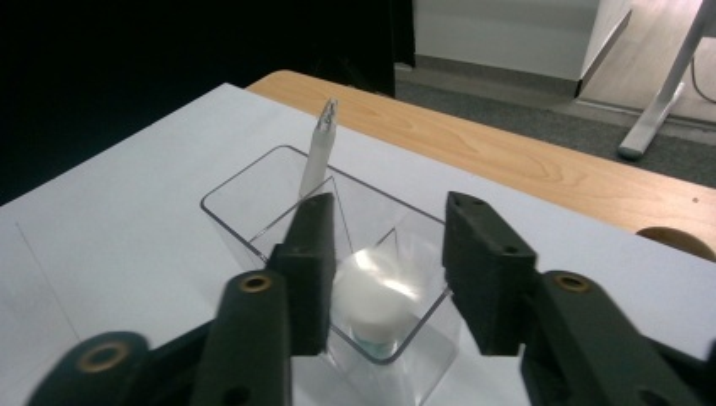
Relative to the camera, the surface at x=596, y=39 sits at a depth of 139 cm.
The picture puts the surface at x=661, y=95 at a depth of 127 cm.
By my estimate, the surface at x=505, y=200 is 29 cm from the camera.
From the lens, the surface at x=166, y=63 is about 87 cm away.
